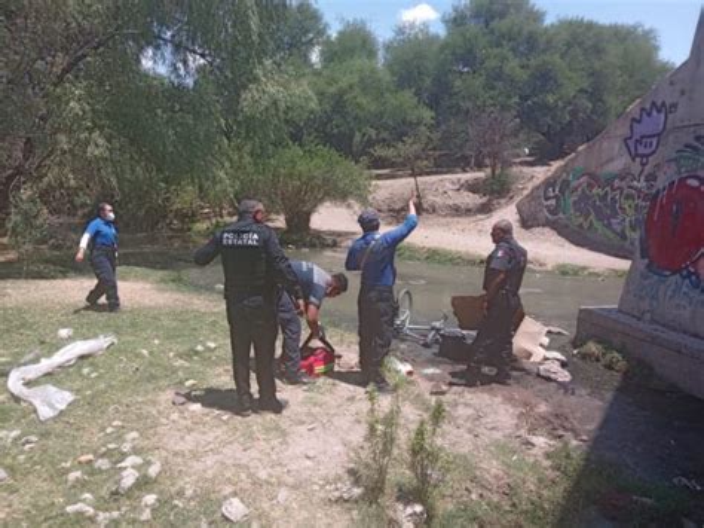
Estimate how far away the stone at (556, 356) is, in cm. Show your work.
Edge pixels: (545, 354), (567, 359)
Physical span ≈ 27.7 cm
Span in pixels = √((567 - 545)² + (359 - 354)²) = 23 px
Focal length ≈ 700 px
Depth = focal length × physical span / span in pixels = 700 × 27.7 / 23 = 843.0 cm
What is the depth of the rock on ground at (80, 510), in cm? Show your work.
Edge pixels: (65, 508), (95, 513)
Physical span ≈ 17.9 cm
Span in pixels = √((95 - 65)² + (513 - 508)²) = 30 px
Depth = focal length × physical span / span in pixels = 700 × 17.9 / 30 = 417.7 cm
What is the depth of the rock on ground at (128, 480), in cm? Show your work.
Edge pixels: (135, 468), (118, 491)
Physical span ≈ 17.8 cm
Span in pixels = √((135 - 118)² + (491 - 468)²) = 29 px
Depth = focal length × physical span / span in pixels = 700 × 17.8 / 29 = 429.7 cm
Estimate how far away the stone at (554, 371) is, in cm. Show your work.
Edge pixels: (537, 367), (571, 377)
Physical span ≈ 39.6 cm
Span in pixels = √((571 - 537)² + (377 - 367)²) = 35 px
Depth = focal length × physical span / span in pixels = 700 × 39.6 / 35 = 792.0 cm
